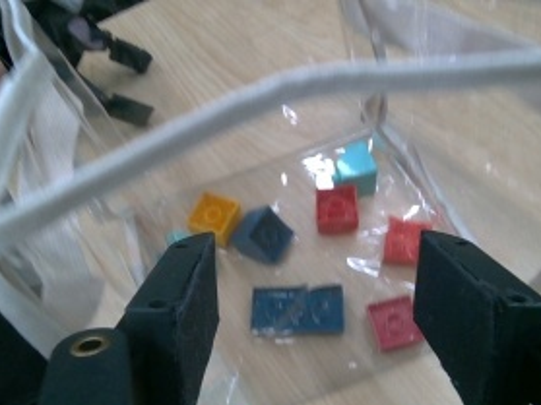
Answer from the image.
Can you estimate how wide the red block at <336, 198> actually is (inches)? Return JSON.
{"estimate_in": 1.1}
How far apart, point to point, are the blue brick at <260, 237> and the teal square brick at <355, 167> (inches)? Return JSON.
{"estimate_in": 3.5}
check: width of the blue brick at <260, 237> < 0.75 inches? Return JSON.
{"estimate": false}
